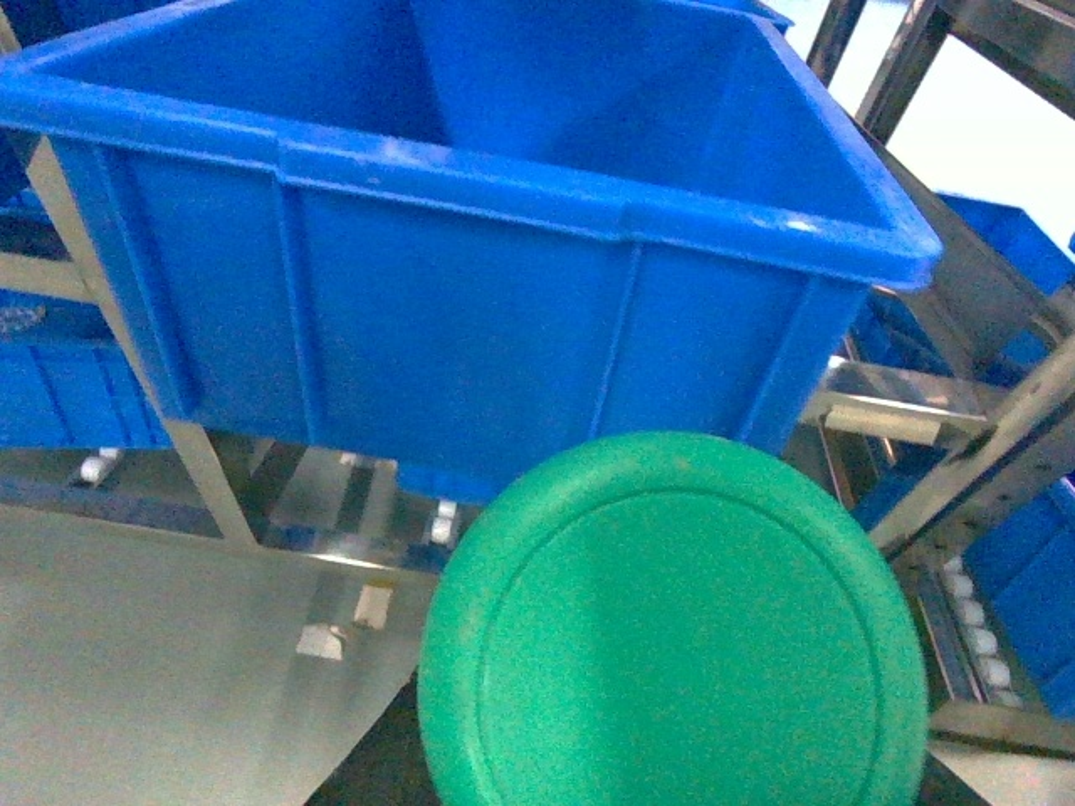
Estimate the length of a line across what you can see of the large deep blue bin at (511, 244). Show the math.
Physical size: about 33.5 cm
Edge pixels: (96, 244), (939, 244)
Apparent size = 939 - 96 = 843 px
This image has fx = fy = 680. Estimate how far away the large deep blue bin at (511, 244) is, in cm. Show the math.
Distance = focal length * physical size / apparent size = 680 * 33.5 / 843 = 27.0 cm
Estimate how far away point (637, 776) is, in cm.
6.8
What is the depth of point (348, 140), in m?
0.238
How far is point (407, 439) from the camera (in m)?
0.335
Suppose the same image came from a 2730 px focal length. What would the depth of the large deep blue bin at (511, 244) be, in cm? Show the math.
Distance = focal length * physical size / apparent size = 2730 * 33.5 / 843 = 108.5 cm
